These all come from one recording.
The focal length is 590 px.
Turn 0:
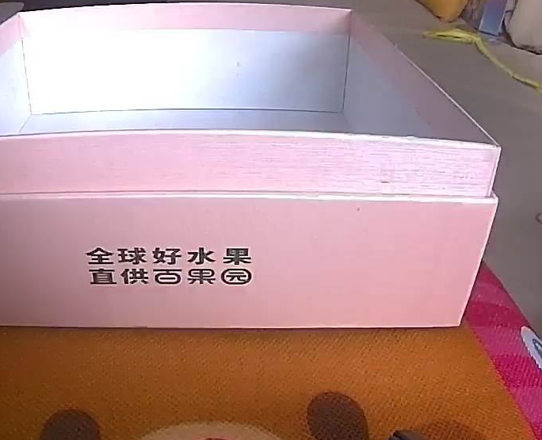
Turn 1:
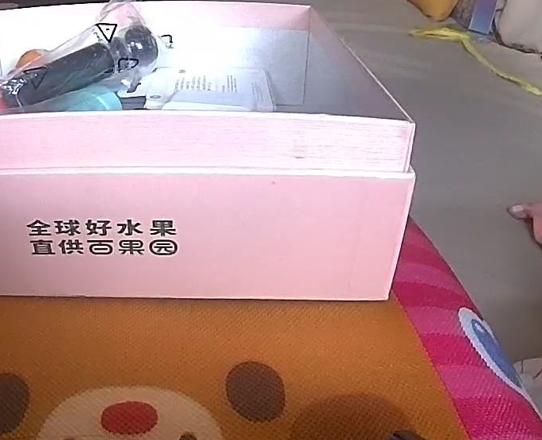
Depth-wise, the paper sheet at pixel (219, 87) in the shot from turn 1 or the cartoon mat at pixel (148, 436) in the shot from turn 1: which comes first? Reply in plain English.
That would be the cartoon mat.

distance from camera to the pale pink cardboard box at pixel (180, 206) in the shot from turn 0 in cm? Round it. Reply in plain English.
The camera is 17 cm from the pale pink cardboard box at pixel (180, 206) in the shot from turn 0.

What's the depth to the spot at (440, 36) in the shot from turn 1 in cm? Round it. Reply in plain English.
About 101 cm from the camera.

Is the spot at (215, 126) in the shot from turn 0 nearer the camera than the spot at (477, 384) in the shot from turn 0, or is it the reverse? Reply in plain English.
It's the spot at (477, 384) in the shot from turn 0.

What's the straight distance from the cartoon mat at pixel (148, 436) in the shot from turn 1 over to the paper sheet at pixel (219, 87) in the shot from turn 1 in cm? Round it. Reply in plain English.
Just about 23 cm.

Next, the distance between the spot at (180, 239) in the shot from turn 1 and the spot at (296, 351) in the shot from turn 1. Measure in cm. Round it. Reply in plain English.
They're about 5 cm apart.

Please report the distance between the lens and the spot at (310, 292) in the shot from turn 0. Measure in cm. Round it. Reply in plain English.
I'd say 19 cm.

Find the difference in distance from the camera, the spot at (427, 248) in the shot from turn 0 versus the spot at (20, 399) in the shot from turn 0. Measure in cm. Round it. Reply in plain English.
My estimate is 3 cm.

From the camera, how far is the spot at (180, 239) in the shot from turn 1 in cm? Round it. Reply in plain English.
19 cm from the camera.

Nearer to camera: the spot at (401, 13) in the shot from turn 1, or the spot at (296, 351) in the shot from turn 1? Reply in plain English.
It's the spot at (296, 351) in the shot from turn 1.

